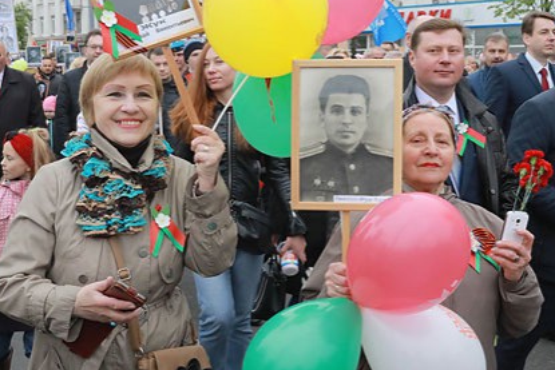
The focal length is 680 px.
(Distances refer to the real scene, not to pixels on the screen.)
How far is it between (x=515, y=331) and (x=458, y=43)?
5.12 feet

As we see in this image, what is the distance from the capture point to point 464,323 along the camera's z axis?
82.8 inches

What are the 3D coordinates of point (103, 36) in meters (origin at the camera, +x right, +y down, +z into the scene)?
(-0.57, -0.49, 2.26)

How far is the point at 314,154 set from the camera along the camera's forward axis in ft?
6.85

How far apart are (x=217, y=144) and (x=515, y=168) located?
1123mm

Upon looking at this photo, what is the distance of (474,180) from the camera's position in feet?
11.3

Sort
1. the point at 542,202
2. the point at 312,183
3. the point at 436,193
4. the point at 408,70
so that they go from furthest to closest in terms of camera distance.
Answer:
1. the point at 408,70
2. the point at 542,202
3. the point at 436,193
4. the point at 312,183

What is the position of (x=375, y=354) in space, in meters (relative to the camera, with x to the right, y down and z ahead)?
(0.29, 0.50, 2.06)

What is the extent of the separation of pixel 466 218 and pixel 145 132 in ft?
3.94

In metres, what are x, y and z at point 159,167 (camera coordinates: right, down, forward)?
(-0.40, -0.06, 2.36)

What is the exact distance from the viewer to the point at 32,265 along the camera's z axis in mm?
2215

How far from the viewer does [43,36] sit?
60.8 m

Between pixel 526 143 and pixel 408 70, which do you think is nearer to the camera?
pixel 526 143

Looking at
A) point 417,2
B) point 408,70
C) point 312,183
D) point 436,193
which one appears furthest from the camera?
point 417,2

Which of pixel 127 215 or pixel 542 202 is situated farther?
pixel 542 202

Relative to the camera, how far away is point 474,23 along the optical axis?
28.5 meters

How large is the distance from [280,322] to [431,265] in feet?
1.58

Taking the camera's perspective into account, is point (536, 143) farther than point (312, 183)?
Yes

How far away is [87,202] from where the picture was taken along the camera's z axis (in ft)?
7.35

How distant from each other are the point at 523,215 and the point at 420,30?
5.35 ft

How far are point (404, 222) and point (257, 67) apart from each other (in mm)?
760

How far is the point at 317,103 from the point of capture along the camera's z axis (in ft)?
6.76

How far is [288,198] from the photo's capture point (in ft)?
12.4
